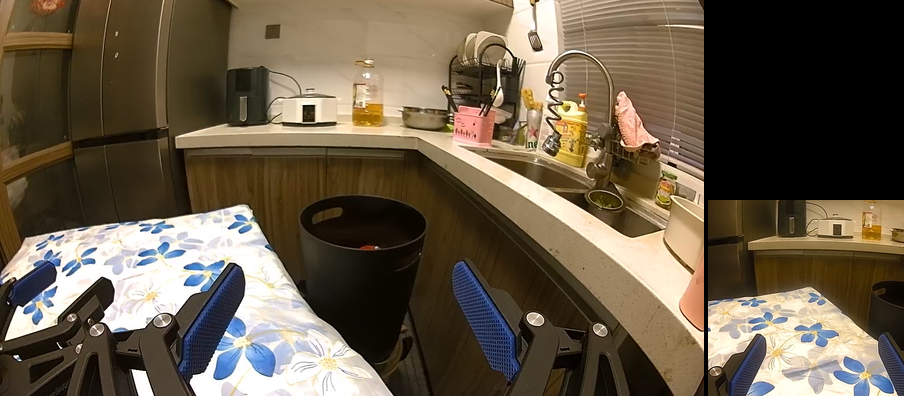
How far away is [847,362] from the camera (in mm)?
307

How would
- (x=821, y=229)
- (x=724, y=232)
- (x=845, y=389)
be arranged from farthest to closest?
1. (x=821, y=229)
2. (x=724, y=232)
3. (x=845, y=389)

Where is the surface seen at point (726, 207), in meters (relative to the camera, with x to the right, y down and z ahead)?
(-0.454, -0.492, 0.798)

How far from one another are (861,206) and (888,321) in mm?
1260

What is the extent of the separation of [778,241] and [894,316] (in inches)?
31.26

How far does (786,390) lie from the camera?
10.02 inches

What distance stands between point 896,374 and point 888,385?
0.218m

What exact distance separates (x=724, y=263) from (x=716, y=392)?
1.009 metres

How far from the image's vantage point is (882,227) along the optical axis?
132.3 cm

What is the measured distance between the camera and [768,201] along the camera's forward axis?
3.931 feet

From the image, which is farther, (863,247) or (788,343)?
(863,247)

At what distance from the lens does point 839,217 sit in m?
1.145

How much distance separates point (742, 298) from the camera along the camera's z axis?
1.992 ft

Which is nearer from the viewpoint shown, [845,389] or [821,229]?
[845,389]

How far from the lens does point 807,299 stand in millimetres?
607

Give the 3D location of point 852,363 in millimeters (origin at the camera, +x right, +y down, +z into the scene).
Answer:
(86, 125, 306)

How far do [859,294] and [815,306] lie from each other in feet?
1.864

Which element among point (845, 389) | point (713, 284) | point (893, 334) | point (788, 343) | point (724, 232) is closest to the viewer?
point (845, 389)

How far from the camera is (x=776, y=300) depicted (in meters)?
0.597

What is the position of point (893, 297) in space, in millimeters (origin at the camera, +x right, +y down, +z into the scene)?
(303, -1, 548)

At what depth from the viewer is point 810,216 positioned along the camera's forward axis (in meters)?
1.374

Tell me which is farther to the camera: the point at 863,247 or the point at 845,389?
the point at 863,247

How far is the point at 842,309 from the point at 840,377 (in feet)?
2.734
